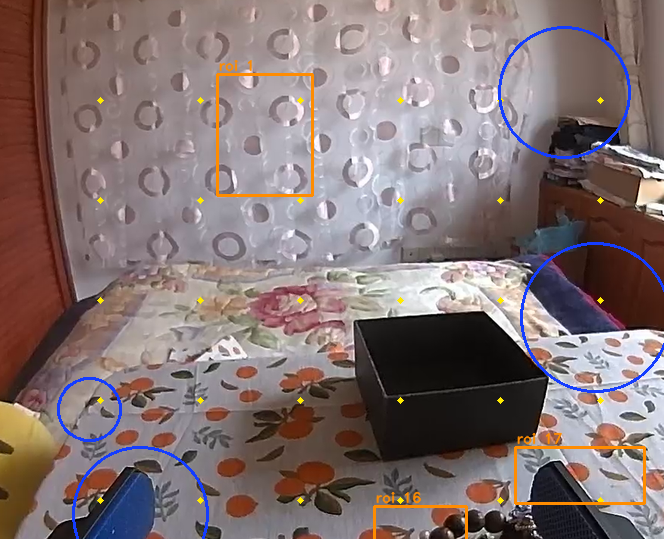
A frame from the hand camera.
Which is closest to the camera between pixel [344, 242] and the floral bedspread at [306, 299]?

Should be the floral bedspread at [306, 299].

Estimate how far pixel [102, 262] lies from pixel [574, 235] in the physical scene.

About 2.27 m.

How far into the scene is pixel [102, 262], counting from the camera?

2.18 m from the camera.

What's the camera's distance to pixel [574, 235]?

It's 1.91 m away.

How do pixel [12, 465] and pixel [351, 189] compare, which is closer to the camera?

pixel [12, 465]

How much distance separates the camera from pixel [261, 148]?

Approximately 2.13 m.

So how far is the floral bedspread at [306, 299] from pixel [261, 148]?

Roughly 1.07 m.

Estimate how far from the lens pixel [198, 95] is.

About 2.02 m from the camera.

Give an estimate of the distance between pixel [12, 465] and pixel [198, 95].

I get 1.92 m.

